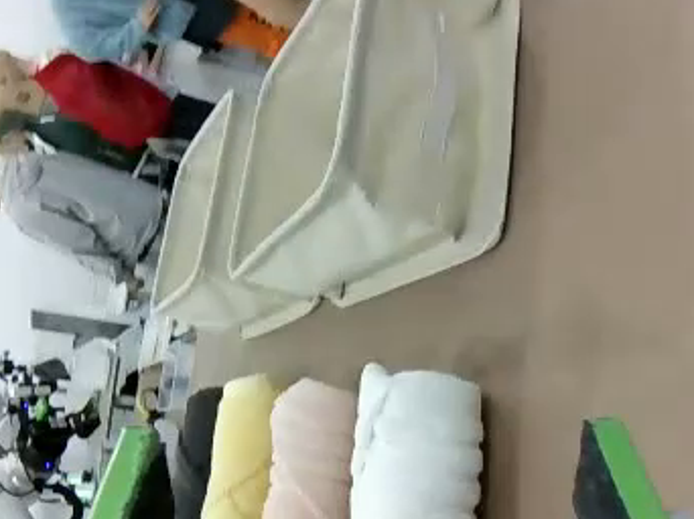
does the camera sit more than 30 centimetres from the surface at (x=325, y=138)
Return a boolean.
true
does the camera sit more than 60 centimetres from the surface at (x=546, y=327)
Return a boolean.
false
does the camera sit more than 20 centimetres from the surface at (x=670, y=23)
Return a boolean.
true
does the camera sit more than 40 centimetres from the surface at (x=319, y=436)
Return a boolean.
true
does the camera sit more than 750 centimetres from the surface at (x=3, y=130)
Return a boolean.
false
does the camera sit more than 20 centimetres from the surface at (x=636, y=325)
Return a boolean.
true
